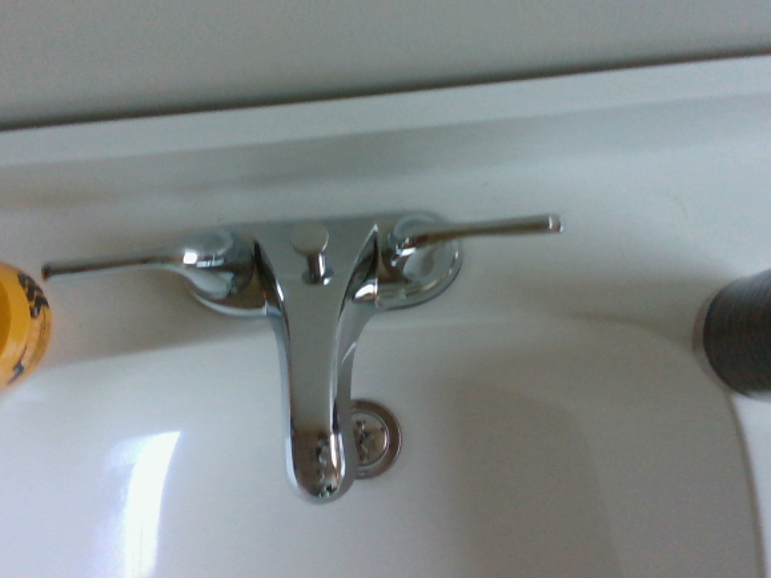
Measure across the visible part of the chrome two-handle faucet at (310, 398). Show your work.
Actual span ≈ 12.8 cm
Endpoints: (300, 222), (317, 501)
Span in pixels = √((317 − 300)² + (501 − 222)²) = 280 px
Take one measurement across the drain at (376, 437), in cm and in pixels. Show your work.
Actual span ≈ 3.6 cm
Endpoints: (374, 402), (380, 474)
Span in pixels = √((380 − 374)² + (474 − 402)²) = 72 px
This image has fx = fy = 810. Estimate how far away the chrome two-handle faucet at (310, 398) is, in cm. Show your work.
Depth = focal length × actual span / span in pixels = 810 × 12.8 / 280 = 37.0 cm
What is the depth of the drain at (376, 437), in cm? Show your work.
Depth = focal length × actual span / span in pixels = 810 × 3.6 / 72 = 40.5 cm
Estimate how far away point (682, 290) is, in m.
0.417
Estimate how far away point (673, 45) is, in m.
0.374
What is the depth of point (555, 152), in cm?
42.2
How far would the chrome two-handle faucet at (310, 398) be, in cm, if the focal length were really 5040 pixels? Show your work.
Depth = focal length × actual span / span in pixels = 5040 × 12.8 / 280 = 230.4 cm
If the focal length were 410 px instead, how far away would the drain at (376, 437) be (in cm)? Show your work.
Depth = focal length × actual span / span in pixels = 410 × 3.6 / 72 = 20.5 cm
